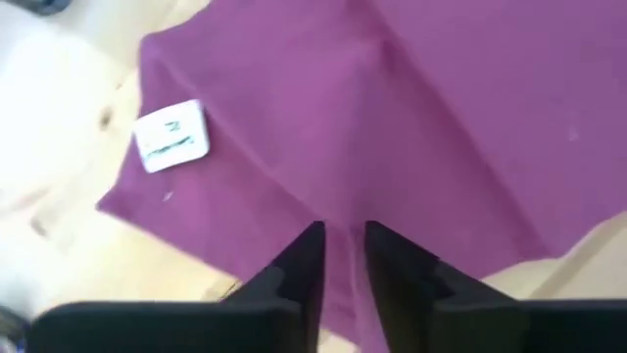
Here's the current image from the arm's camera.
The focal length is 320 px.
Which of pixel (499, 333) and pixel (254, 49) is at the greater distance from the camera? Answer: pixel (254, 49)
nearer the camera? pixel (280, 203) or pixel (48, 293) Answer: pixel (280, 203)
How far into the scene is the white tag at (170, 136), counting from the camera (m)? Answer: 0.184 m
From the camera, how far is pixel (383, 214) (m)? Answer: 0.164 m
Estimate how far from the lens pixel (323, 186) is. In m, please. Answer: 0.166 m
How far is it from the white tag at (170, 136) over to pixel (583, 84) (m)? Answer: 0.214 m
